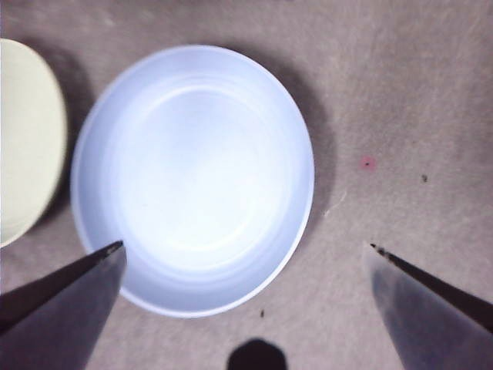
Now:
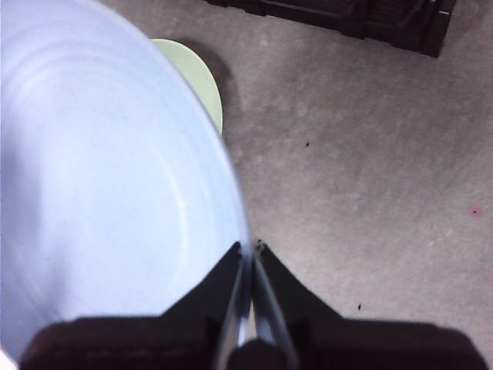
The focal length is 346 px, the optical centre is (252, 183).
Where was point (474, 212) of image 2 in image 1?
[367, 164]
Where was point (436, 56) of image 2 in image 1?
out of view
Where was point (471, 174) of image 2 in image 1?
[353, 121]
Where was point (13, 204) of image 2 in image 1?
out of view
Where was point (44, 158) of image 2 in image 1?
out of view
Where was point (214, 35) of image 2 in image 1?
[56, 27]
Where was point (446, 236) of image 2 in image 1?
[342, 200]
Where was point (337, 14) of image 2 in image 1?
out of view
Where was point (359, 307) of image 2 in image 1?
[263, 314]
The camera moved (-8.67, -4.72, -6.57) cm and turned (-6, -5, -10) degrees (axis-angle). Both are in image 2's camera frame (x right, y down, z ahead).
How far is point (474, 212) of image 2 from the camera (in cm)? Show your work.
In image 1: (367, 164)
Lens distortion: small
Corrected for the turn = (367, 164) rotated by (6, 5, 10) degrees = (408, 150)
Shift in x = 408 − 474 = -66 px
Pixels from centre = 408 − 252 = 156 px
Depth = (focal length × move right − pixels from centre × move ahead) / shift = (346 × (-8.67) − 156 × (-6.57)) / (-66) = (-2999.82 − (-1024.92)) / (-66) = -1974.9 / (-66) = 29.9 cm
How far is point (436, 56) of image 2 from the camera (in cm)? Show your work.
In image 1: out of view, so can't triangulate
Depth ≈ 31.4 cm
